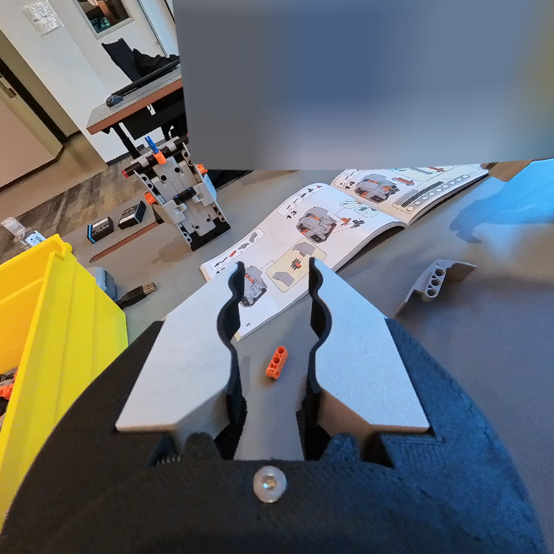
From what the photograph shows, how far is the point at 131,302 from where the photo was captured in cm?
31.9

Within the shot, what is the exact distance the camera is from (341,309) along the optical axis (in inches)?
3.85

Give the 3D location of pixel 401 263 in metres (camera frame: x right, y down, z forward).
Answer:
(0.103, -0.010, 0.231)

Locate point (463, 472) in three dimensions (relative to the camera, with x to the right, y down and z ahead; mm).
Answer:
(37, 39, 53)

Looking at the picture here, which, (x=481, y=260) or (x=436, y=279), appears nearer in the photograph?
(x=436, y=279)

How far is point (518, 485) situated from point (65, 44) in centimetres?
475.6

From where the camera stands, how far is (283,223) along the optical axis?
0.307m

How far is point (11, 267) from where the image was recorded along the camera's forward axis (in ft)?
0.811

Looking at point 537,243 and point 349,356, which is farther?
point 537,243

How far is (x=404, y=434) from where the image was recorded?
2.37 inches

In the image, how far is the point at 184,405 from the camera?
6.6cm

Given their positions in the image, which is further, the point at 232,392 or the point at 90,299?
the point at 90,299

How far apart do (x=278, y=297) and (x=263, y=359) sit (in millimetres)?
59

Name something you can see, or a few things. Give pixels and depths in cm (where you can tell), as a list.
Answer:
- grey table (487, 406)
- open instruction booklet (306, 239): 27.5 cm
- half-built model (179, 200): 30.1 cm

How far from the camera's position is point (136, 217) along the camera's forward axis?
18.45 inches

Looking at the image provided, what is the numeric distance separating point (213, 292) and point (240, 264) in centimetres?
2.8

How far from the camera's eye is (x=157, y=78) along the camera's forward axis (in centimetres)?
172.4

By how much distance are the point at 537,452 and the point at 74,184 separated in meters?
5.108
